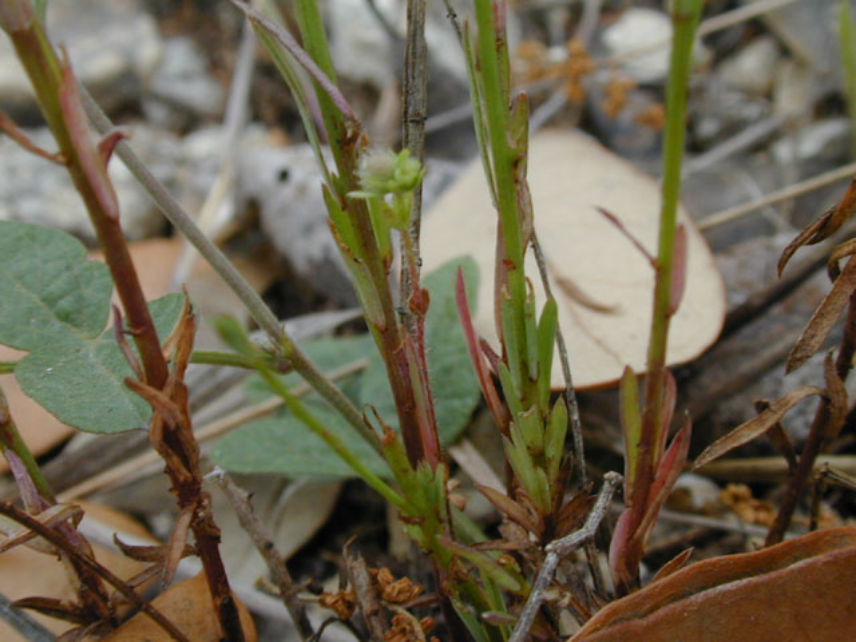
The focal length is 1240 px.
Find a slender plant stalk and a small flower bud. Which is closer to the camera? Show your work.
Slender plant stalk: pixel (233, 278), depth ≈ 17.1 cm
Small flower bud: pixel (389, 171), depth ≈ 14.7 cm
Depths: 14.7 < 17.1
Closer to the camera: small flower bud
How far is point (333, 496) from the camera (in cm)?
22.9
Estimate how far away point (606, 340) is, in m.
0.211
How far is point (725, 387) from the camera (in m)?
0.224
